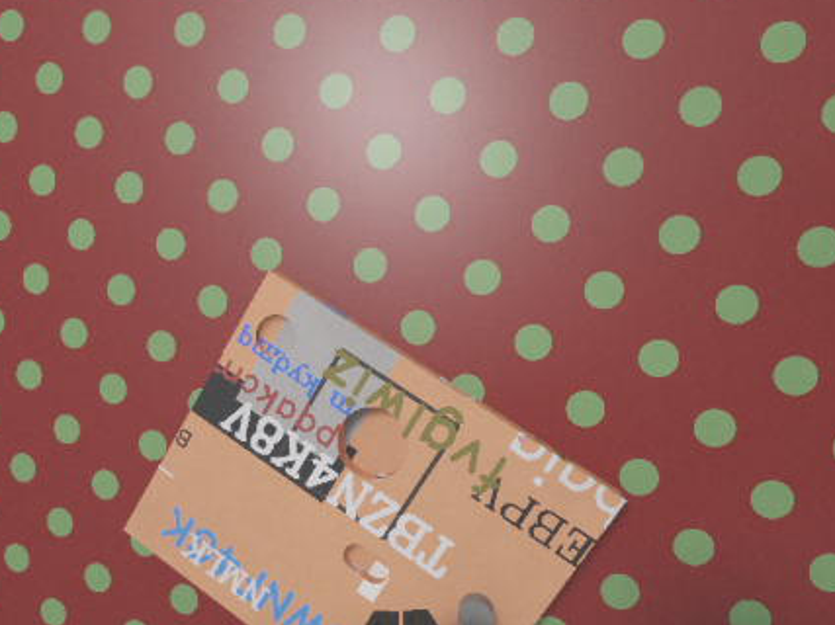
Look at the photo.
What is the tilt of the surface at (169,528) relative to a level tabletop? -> 0 deg
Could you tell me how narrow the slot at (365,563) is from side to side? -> 1.0 centimeters
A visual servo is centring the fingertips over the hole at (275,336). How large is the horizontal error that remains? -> 8.9 centimeters
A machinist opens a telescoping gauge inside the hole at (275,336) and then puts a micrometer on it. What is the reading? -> 1.5 centimeters
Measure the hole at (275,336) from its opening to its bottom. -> 0.4 centimeters
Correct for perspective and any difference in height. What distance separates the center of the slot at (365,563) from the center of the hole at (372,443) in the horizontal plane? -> 4.3 centimeters
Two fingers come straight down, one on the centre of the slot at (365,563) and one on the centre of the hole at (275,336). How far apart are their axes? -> 8.6 centimeters
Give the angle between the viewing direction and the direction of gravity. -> 9 deg
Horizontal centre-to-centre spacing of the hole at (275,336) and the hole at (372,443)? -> 5.1 centimeters
